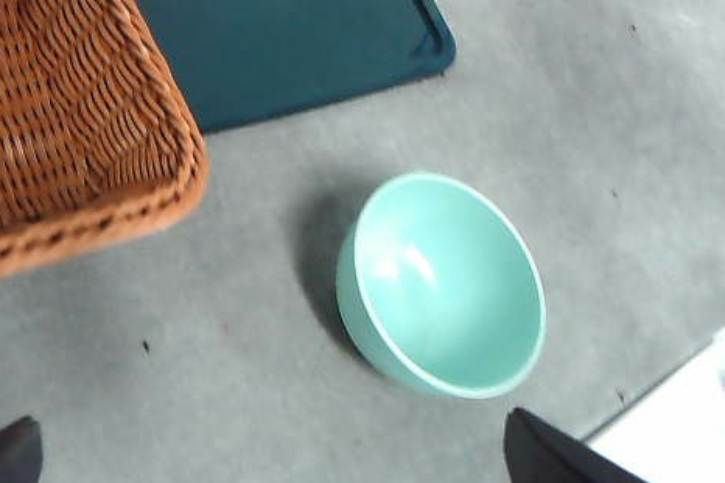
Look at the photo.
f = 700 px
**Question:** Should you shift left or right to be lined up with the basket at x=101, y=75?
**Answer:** Left

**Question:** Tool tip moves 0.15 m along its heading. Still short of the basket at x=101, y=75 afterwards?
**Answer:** Yep

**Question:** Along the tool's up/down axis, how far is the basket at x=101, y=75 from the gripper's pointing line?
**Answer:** Up 0.037 m

